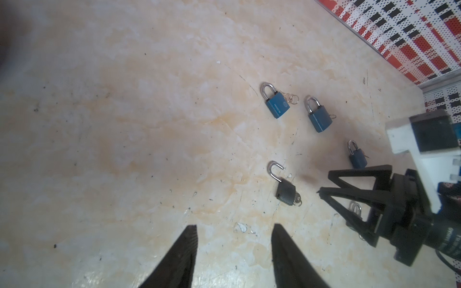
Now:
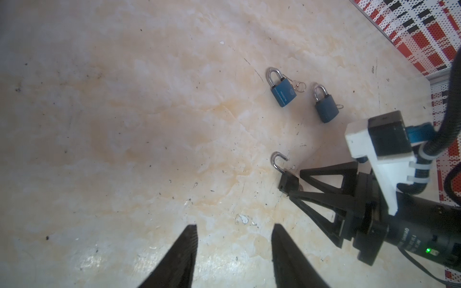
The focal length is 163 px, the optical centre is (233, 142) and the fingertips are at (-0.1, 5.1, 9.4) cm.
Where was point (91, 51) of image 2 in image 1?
[101, 73]
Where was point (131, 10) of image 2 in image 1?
[137, 37]
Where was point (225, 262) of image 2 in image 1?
[224, 271]
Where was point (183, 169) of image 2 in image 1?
[183, 179]
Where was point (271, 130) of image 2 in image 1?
[267, 140]
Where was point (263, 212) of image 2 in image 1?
[261, 221]
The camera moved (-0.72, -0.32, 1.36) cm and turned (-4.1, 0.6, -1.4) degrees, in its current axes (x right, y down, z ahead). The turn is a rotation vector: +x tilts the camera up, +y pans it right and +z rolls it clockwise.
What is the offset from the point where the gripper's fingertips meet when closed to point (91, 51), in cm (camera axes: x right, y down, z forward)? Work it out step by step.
Match in image 1: (101, 73)
Lens distortion: small
Corrected for the turn = (101, 73) rotated by (4.1, -0.6, 1.4) degrees = (95, 55)
Disparity in x = 95 - 91 = 4 px, too small to triangulate
Depth ≈ 17.9 cm
Right of the camera ≈ -15.7 cm
Down from the camera ≈ -9.4 cm
From the fingertips = (right, down, depth) - fingertips = (-15.7, -9.4, 17.9) - (-0.1, 5.1, 9.4) = (-15.6, -14.5, 8.5) cm
Is that point where the fingertips would close? no
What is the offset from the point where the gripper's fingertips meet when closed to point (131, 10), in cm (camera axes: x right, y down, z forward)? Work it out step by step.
Match in image 1: (137, 37)
Lens distortion: small
Corrected for the turn = (137, 37) rotated by (4.1, -0.6, 1.4) degrees = (133, 16)
Disparity in y = 16 - 10 = 6 px, too small to triangulate
Depth ≈ 20.2 cm
Right of the camera ≈ -12.7 cm
Down from the camera ≈ -15.3 cm
From the fingertips = (right, down, depth) - fingertips = (-12.7, -15.3, 20.2) - (-0.1, 5.1, 9.4) = (-12.6, -20.4, 10.8) cm
Is that point where the fingertips would close? no
